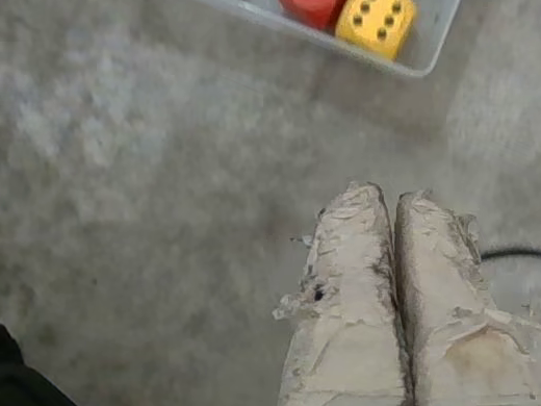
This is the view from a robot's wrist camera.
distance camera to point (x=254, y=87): 567 mm
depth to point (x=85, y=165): 585 mm
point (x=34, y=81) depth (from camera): 592 mm
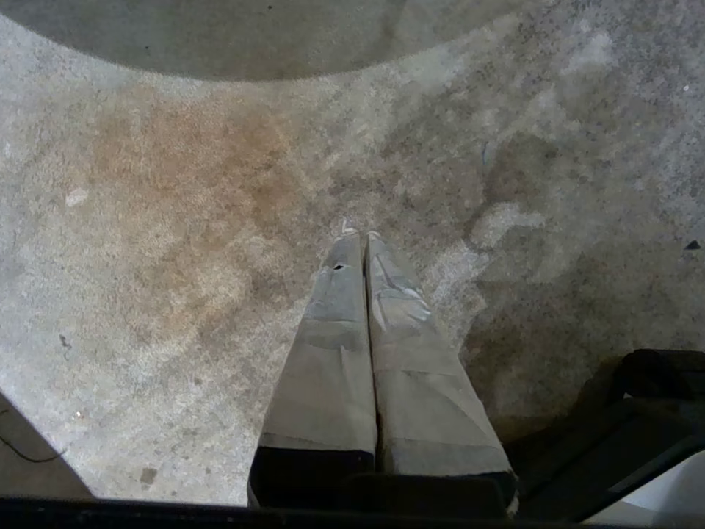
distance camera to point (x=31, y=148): 503 mm
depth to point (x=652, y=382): 475 mm
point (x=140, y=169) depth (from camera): 508 mm
